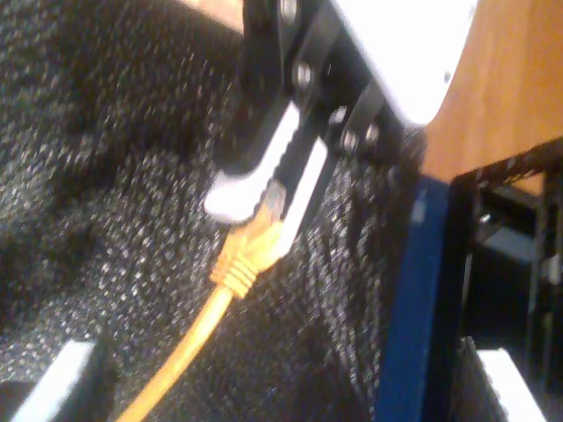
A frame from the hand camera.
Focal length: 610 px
How far is pixel [375, 314] from where the picture was taken? Round it. Answer: 24 inches.
what is distance of pixel [72, 218] to the camera
Round it. Answer: 19 inches.
Depth of pixel [106, 180] from the viewer? Round it. Answer: 20 inches.
Guess how far pixel [197, 187] is from the lens. Round it. Answer: 21 inches.
how far away is pixel [140, 76] from the camera in this shot
Round it. Answer: 21 inches.
what is distance of pixel [215, 113] to the camera
Round it. Answer: 22 inches.
